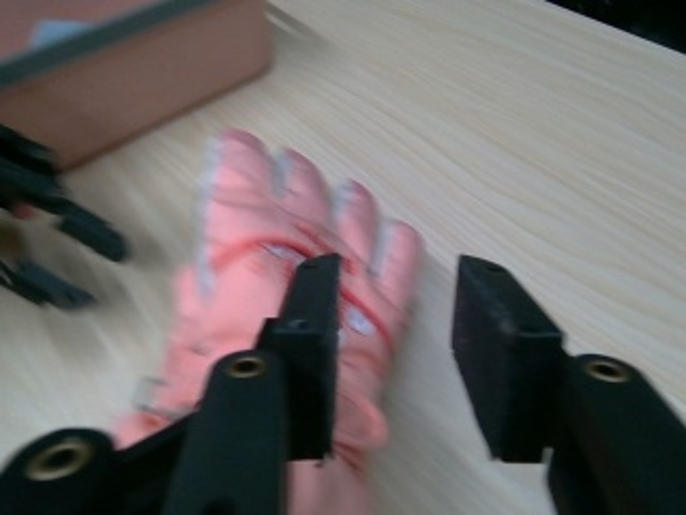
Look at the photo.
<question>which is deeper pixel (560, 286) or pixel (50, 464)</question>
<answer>pixel (560, 286)</answer>
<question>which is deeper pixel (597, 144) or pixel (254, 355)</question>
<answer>pixel (597, 144)</answer>
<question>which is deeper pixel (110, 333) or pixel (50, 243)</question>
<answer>pixel (50, 243)</answer>
